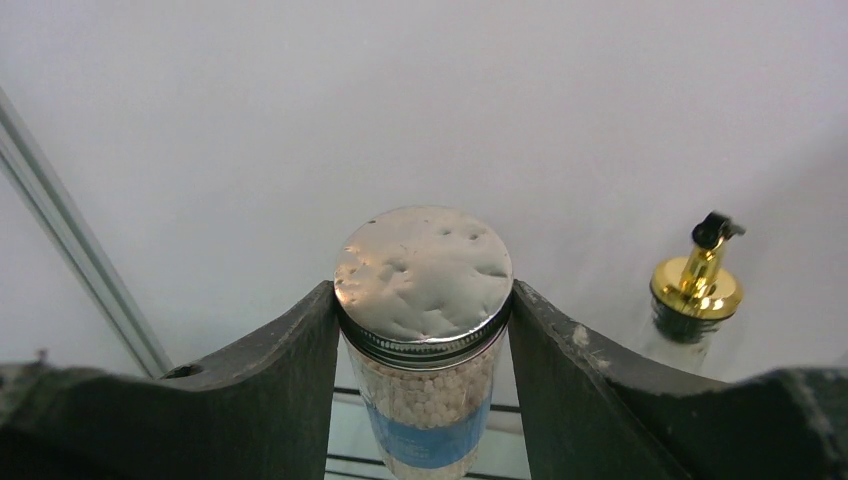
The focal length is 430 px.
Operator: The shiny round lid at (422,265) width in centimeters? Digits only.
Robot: 5.3
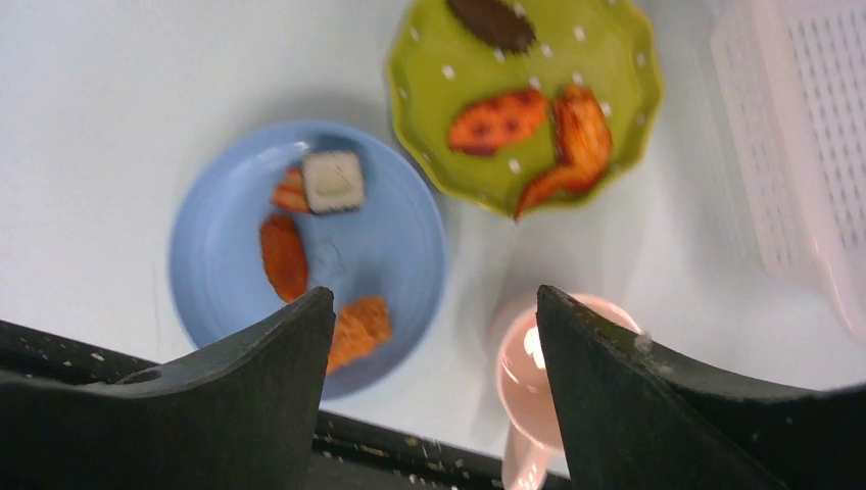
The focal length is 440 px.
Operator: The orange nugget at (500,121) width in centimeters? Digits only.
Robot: 3.4
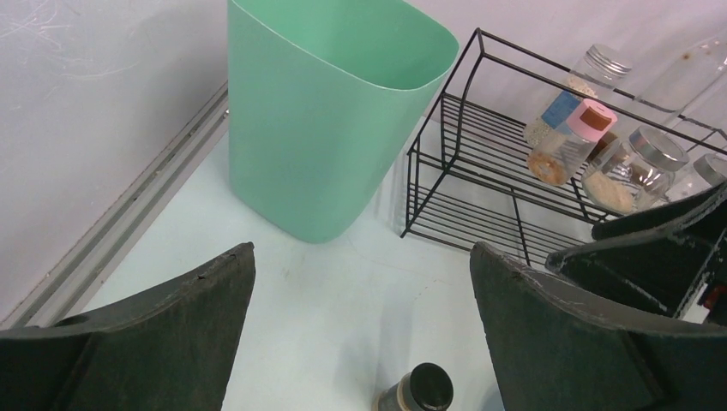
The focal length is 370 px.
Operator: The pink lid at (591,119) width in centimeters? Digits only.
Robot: 4.5
